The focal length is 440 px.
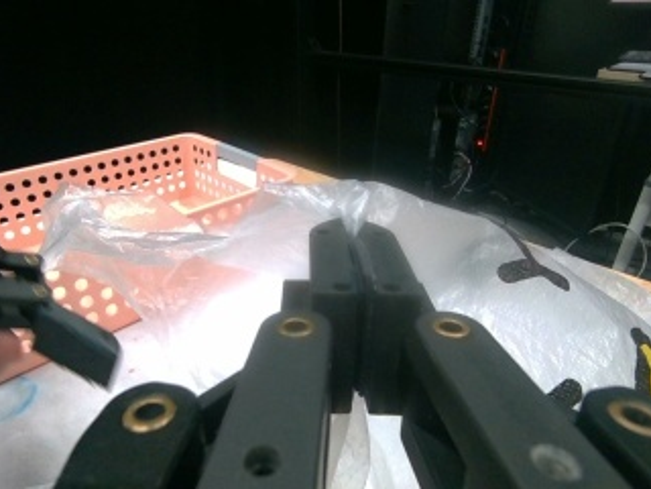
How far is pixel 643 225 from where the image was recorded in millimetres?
1430

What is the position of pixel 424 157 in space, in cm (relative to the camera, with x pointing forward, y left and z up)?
(180.6, -39.9, 35.1)

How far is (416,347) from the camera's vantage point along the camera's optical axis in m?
0.070

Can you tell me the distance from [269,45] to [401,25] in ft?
1.597

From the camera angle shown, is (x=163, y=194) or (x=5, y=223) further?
(x=163, y=194)

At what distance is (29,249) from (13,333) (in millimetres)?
302

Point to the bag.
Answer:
[450, 253]

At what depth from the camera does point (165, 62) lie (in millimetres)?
1090

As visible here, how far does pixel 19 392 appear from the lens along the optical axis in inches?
11.33

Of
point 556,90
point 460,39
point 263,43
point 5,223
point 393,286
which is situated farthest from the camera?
point 460,39

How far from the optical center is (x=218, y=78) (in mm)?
1231

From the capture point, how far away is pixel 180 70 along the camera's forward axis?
3.708 ft

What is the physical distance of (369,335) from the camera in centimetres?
7.8

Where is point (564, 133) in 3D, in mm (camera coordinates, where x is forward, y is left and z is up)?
(1664, -889, 413)

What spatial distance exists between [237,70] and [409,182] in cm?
83.7

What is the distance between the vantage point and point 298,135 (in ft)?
4.719

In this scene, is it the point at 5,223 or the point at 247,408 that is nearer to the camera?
the point at 247,408
